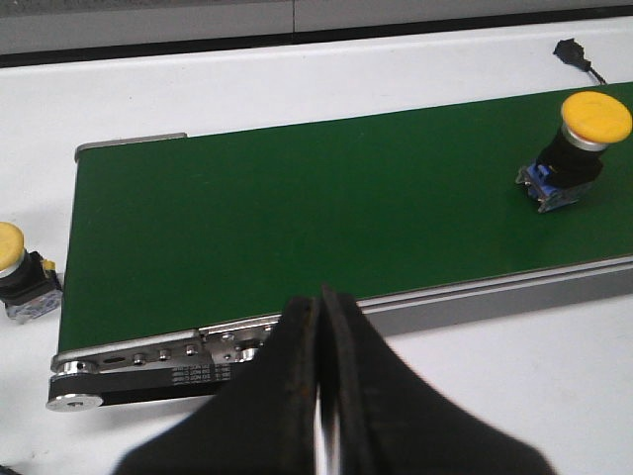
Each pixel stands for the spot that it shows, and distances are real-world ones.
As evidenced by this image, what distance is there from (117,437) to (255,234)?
0.156 meters

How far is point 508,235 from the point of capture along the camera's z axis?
0.320 metres

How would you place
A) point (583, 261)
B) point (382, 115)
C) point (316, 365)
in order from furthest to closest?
point (382, 115) → point (583, 261) → point (316, 365)

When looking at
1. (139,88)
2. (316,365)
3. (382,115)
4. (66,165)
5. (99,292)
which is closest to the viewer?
(316,365)

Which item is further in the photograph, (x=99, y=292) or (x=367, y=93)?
(x=367, y=93)

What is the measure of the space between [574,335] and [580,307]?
2.5 cm

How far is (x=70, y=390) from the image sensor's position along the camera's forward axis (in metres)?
0.257

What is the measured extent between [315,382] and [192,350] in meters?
0.222

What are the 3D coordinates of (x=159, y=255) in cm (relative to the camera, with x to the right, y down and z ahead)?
(-9.9, 2.5, 30.6)

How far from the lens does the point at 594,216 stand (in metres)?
0.331

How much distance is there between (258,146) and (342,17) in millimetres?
251

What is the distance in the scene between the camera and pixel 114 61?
51.1 cm

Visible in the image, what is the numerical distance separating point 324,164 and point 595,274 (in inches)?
7.74

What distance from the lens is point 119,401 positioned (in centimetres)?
28.1

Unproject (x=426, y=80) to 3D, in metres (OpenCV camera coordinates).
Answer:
(0.115, -0.141, 0.510)

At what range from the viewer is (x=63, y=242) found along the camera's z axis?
388mm

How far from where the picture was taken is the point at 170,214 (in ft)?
1.062

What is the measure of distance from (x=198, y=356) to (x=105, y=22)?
0.371 meters

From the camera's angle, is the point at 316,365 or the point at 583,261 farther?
the point at 583,261

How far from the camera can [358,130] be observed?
1.212ft

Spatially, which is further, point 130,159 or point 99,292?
point 130,159

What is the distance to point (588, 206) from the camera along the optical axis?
0.335m

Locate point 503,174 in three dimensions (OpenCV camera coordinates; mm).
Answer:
(134, -29, 349)
